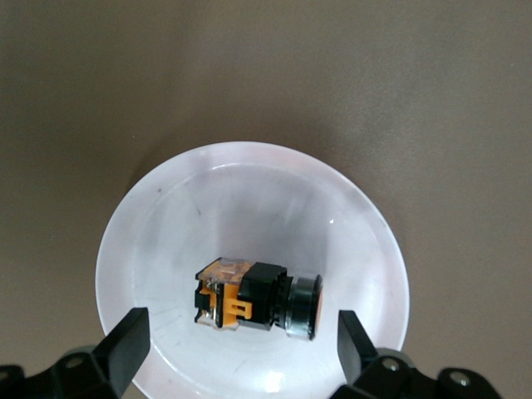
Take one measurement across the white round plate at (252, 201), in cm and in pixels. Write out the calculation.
Real size ≈ 18.0 cm
Edges: (96, 270), (405, 270)
Apparent size = 405 - 96 = 309 px
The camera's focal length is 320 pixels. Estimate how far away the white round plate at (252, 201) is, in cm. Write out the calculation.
Depth = focal length * real size / apparent size = 320 * 18.0 / 309 = 18.6 cm
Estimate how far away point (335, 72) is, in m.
0.180
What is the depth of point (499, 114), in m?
0.173
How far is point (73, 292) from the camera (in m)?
0.221
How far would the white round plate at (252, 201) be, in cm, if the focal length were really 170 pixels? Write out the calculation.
Depth = focal length * real size / apparent size = 170 * 18.0 / 309 = 9.9 cm
